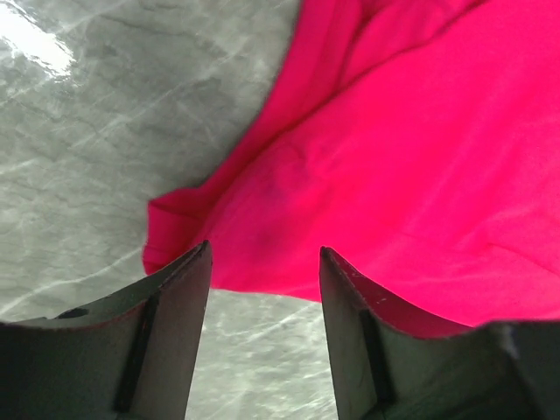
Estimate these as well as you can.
1. Need depth of the point at (224, 395) from the camera. Roughly is fine.
That's 32 cm.
2. From the camera, how far is the point at (257, 303)? Roughly is fine.
The depth is 25 cm.
3. Estimate how far the point at (339, 87) lies from the point at (333, 353) in the physical scene. Roughly is fine.
I get 12 cm.
4. Say the depth of the point at (74, 246). Roughly is fine.
Roughly 17 cm.
5. what is distance between the point at (124, 382) and the point at (186, 148)
Roughly is fine.
12 cm or so.
6. Estimate the distance between the camera and the point at (339, 87). Roughly is fine.
The point at (339, 87) sits about 17 cm away.
7. I need to know: is the point at (124, 382) nearer the camera than the point at (333, 353) is?
Yes
